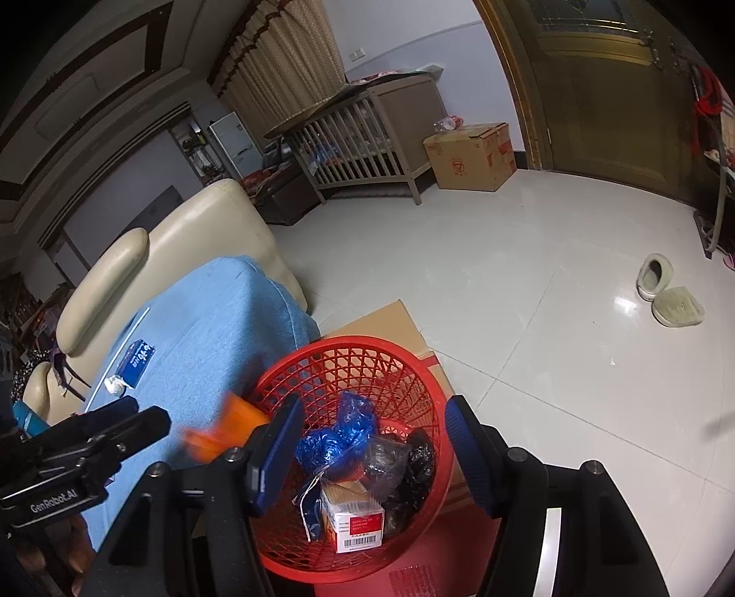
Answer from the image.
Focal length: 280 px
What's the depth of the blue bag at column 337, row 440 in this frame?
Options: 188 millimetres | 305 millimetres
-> 305 millimetres
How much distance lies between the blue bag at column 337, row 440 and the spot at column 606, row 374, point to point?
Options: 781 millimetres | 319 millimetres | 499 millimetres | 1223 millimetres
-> 781 millimetres
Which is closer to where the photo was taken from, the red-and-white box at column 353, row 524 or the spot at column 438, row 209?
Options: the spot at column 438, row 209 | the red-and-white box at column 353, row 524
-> the red-and-white box at column 353, row 524
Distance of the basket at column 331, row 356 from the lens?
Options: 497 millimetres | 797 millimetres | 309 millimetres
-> 309 millimetres
